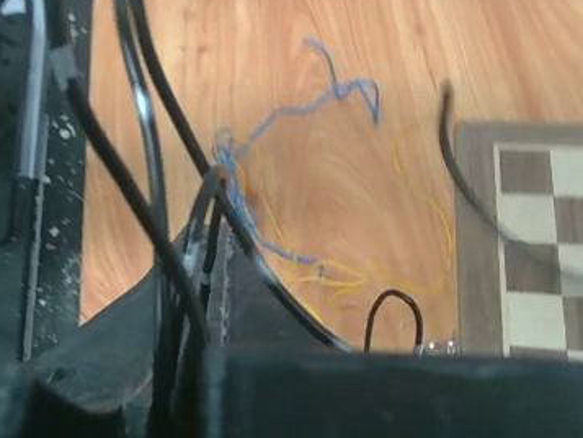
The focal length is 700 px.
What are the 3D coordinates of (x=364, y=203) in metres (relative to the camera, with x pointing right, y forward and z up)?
(0.047, 0.465, 0.011)

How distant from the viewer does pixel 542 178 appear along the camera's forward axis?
0.436 metres

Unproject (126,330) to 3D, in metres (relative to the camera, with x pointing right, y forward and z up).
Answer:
(-0.021, 0.089, -0.014)

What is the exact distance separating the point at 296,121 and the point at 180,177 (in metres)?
0.090

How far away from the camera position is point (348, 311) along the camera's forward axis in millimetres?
437

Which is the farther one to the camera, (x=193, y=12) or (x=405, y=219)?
(x=193, y=12)

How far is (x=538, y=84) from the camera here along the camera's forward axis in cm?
49.1

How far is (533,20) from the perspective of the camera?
0.513 meters

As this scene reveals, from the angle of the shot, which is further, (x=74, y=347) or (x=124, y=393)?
(x=74, y=347)

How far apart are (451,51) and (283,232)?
0.183m

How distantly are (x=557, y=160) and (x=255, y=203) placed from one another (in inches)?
7.51

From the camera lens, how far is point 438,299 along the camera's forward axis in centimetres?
43.7

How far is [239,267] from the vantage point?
116mm

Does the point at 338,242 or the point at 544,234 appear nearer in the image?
the point at 544,234

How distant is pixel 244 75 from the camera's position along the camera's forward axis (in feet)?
1.676

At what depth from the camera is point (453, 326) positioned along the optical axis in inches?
16.87

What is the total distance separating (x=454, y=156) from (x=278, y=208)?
0.117 m
